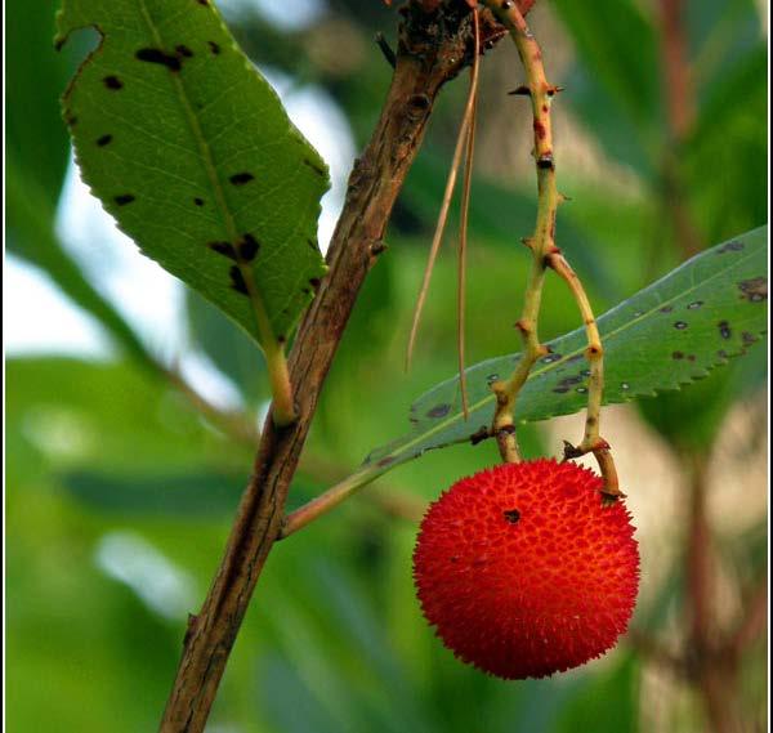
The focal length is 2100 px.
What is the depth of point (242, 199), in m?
0.178
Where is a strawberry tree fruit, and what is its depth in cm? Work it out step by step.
Location: (527, 570)
Edge pixels: (414, 572), (638, 564)
Apparent span = √((638 − 414)² + (572 − 564)²) = 224 px
Real span ≈ 2.0 cm
Distance = focal length × real span ÷ apparent span = 2100 × 2.0 ÷ 224 = 18.8 cm
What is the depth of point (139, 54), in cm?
17.0
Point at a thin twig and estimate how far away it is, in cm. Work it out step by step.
Location: (464, 217)
Edge pixels: (464, 418), (476, 8)
Apparent span = √((476 − 464)² + (418 − 8)²) = 410 px
Real span ≈ 3.5 cm
Distance = focal length × real span ÷ apparent span = 2100 × 3.5 ÷ 410 = 17.9 cm
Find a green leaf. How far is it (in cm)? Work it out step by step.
Location: (633, 351)
Edge pixels: (354, 478), (764, 285)
Apparent span = √((764 − 354)² + (478 − 285)²) = 453 px
Real span ≈ 4.3 cm
Distance = focal length × real span ÷ apparent span = 2100 × 4.3 ÷ 453 = 19.9 cm
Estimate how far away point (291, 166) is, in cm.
17.5
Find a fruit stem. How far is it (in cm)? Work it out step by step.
Location: (594, 381)
Edge pixels: (561, 253), (610, 497)
Apparent span = √((610 − 561)² + (497 − 253)²) = 249 px
Real span ≈ 2.2 cm
Distance = focal length × real span ÷ apparent span = 2100 × 2.2 ÷ 249 = 18.6 cm
